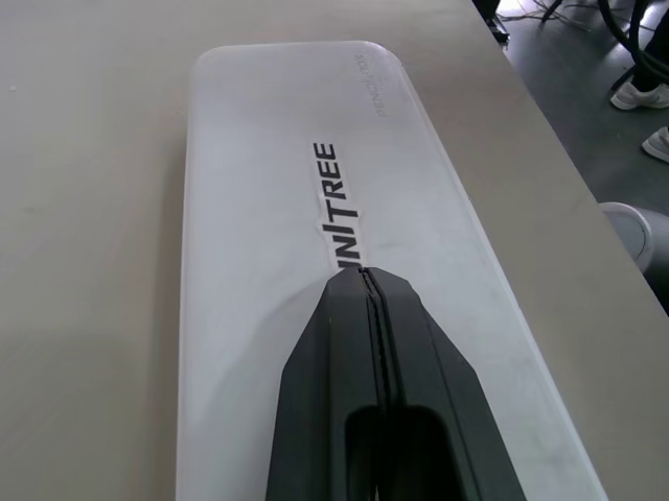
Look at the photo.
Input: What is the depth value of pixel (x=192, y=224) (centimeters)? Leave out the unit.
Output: 11.7
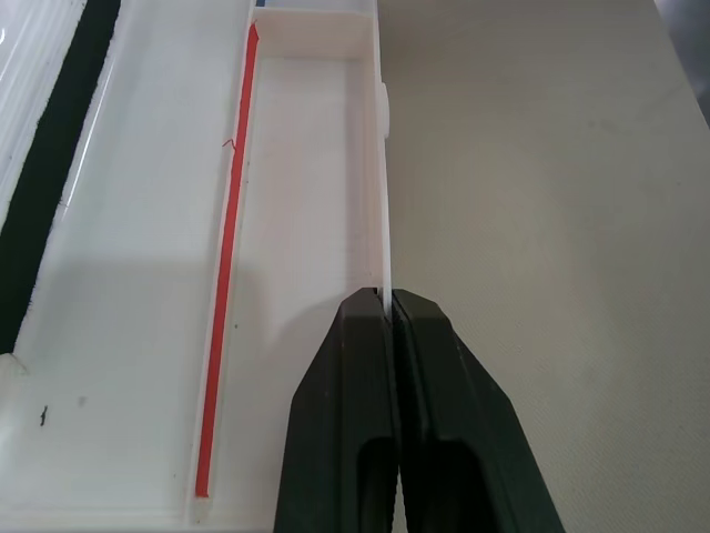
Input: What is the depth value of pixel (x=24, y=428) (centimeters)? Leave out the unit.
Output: 9.3
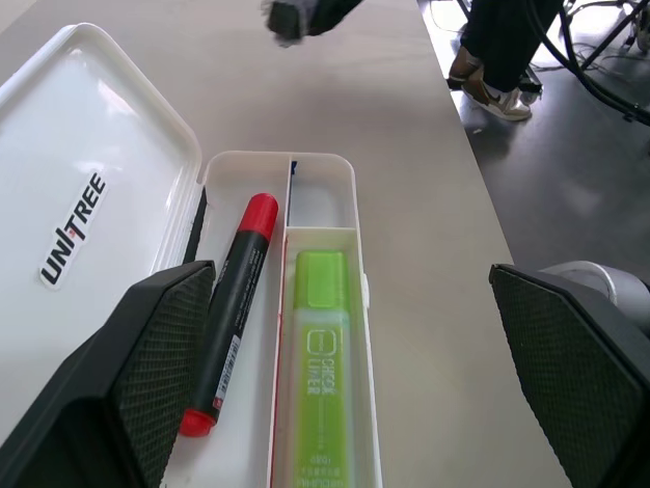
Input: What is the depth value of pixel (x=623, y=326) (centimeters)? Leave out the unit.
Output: 6.7
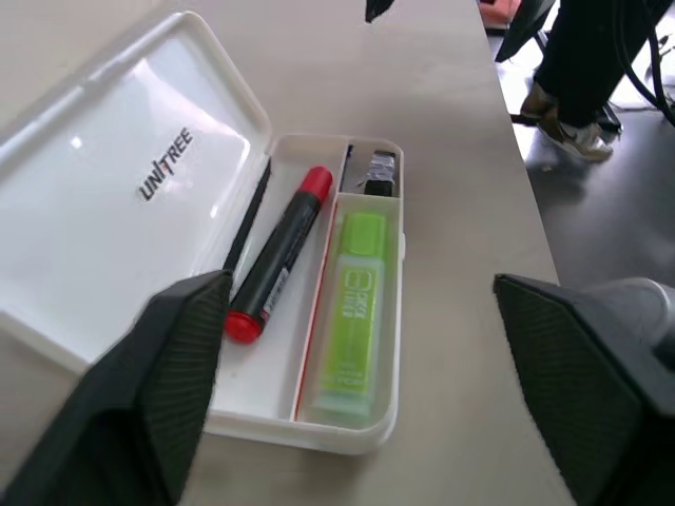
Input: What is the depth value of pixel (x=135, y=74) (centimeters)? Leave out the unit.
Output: 19.1
